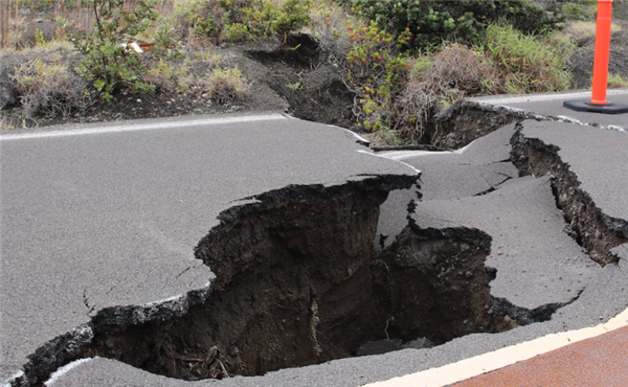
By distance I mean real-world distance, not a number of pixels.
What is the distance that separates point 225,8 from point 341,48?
2017mm

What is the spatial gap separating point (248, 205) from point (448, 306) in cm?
171

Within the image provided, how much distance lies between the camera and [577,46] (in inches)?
514

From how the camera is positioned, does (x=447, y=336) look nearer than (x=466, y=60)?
Yes

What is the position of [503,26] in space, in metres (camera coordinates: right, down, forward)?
(3.01, -2.65, 10.34)

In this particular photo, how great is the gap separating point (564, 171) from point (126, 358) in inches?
143

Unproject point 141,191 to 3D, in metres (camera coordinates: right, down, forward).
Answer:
(-1.14, -0.01, 4.33)

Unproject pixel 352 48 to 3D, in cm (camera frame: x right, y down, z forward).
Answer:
(57, -217, 976)

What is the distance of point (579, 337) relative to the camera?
2963 mm

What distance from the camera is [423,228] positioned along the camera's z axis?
190 inches

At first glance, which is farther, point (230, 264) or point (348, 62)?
point (348, 62)

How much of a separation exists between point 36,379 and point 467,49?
8.44m

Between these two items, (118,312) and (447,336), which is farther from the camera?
(447,336)

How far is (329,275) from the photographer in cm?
488

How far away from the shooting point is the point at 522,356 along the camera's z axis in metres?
2.79

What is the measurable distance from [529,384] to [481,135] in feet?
16.4

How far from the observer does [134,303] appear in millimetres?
2883

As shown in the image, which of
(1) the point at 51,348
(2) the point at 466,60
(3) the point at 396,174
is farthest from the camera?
(2) the point at 466,60

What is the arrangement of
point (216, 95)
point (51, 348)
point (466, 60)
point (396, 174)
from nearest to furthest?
point (51, 348) < point (396, 174) < point (216, 95) < point (466, 60)

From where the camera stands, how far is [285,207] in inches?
172

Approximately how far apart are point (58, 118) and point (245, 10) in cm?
369

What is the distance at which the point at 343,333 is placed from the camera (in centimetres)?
520

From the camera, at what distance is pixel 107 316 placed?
9.22 ft
